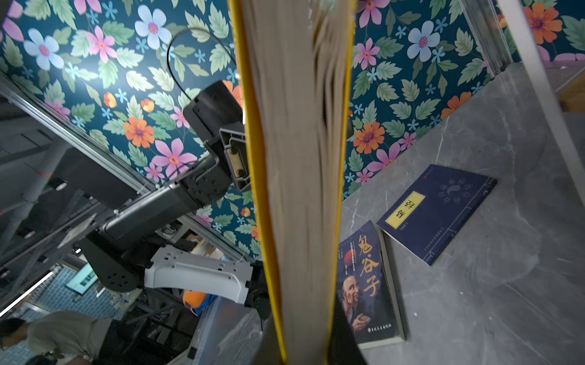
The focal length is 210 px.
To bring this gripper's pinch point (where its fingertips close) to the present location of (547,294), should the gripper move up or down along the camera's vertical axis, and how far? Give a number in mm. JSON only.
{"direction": "down", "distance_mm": 81}

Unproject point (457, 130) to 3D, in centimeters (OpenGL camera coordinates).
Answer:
(37.3, 10.5, -50.9)

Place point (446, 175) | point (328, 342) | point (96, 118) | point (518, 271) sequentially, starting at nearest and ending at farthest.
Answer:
point (328, 342)
point (518, 271)
point (446, 175)
point (96, 118)

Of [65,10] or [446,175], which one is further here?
[65,10]

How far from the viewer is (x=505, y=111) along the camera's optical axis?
1.456ft

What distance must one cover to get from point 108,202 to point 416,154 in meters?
1.047

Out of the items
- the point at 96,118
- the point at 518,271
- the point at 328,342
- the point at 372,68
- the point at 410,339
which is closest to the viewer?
the point at 328,342

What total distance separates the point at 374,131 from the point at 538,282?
0.484 meters

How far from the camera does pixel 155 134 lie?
2.110 ft

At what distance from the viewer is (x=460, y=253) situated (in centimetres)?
33.1

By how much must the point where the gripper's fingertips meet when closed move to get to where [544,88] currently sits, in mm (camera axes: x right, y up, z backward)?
(186, 114, -64)

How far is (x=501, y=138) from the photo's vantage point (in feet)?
1.350

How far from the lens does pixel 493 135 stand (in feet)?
1.406

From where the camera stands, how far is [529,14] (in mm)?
442

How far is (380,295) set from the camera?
367 mm

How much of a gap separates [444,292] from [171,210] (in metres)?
0.447

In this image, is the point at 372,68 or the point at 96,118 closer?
the point at 372,68

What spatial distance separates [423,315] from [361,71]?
1.802 ft

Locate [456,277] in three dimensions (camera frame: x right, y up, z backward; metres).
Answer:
(0.231, -0.146, -0.315)

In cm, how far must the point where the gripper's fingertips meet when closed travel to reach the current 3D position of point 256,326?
59.6

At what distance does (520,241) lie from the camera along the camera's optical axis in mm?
288

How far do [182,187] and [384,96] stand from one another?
0.571 metres

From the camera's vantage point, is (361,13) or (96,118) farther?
(96,118)

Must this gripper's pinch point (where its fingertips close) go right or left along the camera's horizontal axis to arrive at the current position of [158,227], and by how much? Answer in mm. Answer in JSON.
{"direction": "left", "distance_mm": 250}

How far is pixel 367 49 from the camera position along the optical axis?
56.0 centimetres

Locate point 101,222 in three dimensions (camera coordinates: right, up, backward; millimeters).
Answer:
(-344, -73, -346)

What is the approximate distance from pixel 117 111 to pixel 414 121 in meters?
0.907
